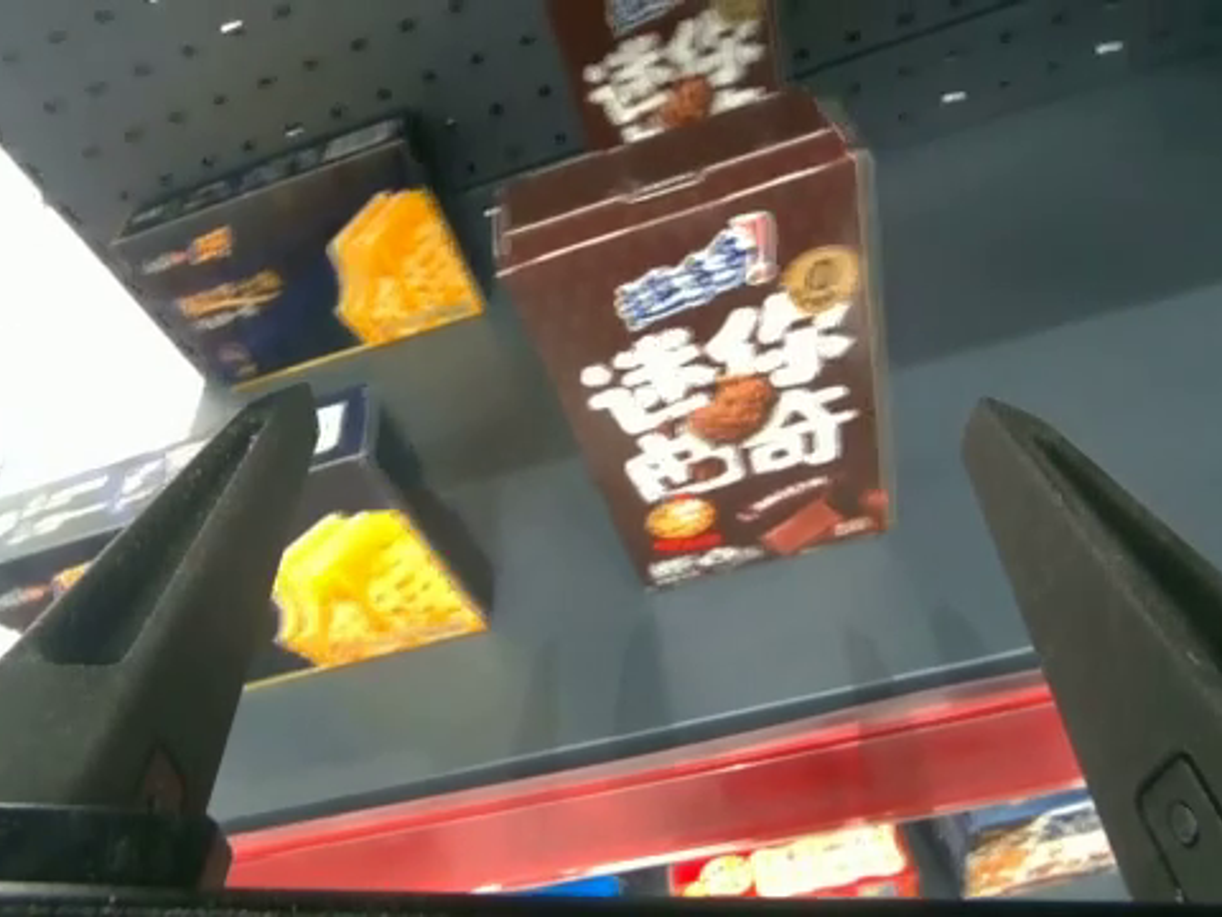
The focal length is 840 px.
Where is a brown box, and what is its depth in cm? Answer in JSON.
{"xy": [683, 245], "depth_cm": 20.4}
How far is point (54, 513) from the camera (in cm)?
28.2
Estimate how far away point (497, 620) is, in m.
0.330
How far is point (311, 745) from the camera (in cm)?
31.9
